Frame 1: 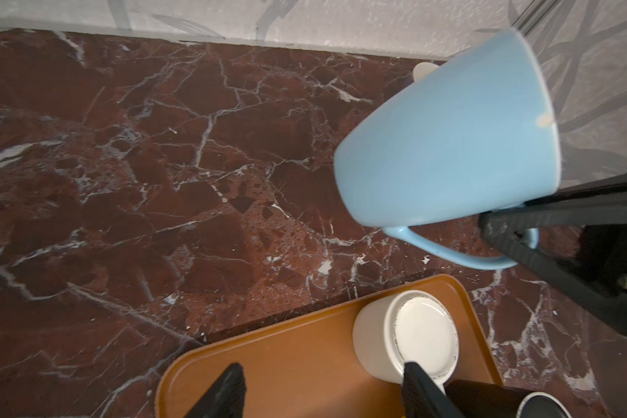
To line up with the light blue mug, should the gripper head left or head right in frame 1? right
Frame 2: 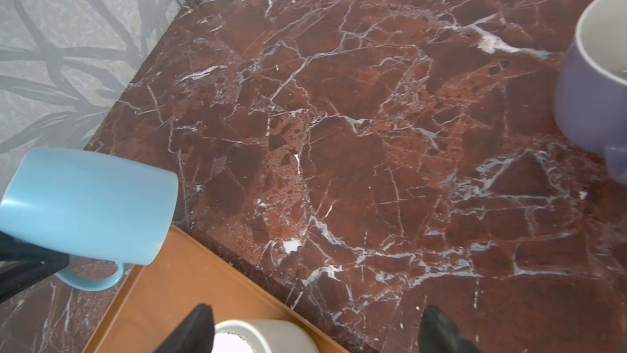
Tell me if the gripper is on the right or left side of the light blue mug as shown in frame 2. right
